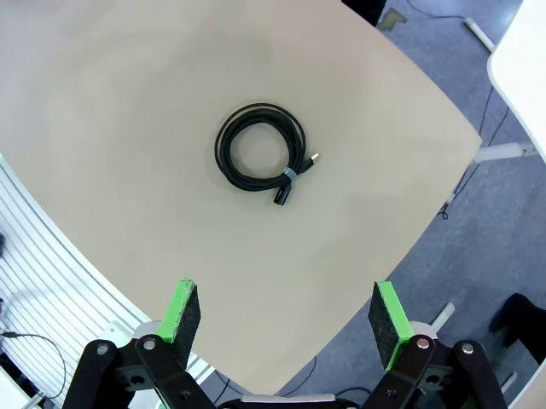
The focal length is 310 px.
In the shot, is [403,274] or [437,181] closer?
[437,181]

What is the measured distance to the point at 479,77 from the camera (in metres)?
1.35

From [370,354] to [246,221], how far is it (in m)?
1.33

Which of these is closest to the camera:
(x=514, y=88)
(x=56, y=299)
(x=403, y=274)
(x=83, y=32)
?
(x=83, y=32)

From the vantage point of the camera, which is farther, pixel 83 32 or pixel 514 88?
pixel 514 88

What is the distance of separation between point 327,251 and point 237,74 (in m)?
0.30

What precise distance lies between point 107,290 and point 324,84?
22.98 inches

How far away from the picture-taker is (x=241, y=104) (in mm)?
436

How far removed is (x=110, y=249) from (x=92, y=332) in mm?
312

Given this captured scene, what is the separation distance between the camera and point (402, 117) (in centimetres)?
45.1

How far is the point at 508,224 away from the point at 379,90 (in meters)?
1.53

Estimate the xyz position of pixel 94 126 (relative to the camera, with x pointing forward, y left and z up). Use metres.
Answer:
(0.424, 0.288, 0.137)

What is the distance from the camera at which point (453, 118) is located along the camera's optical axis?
1.494 feet

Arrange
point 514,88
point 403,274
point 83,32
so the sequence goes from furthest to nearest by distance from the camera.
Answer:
point 403,274
point 514,88
point 83,32

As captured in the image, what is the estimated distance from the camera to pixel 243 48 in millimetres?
431

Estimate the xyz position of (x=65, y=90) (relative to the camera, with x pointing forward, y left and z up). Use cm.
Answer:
(41.6, 35.9, 20.9)

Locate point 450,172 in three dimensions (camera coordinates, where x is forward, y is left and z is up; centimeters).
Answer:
(46.0, -29.4, 6.7)

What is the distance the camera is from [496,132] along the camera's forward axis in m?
1.37

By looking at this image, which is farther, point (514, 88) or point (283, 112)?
point (514, 88)

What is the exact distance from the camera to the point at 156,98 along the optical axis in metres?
0.43

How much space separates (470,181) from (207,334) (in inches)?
58.86

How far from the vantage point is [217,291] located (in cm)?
45.0

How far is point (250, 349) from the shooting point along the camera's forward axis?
45.9 cm
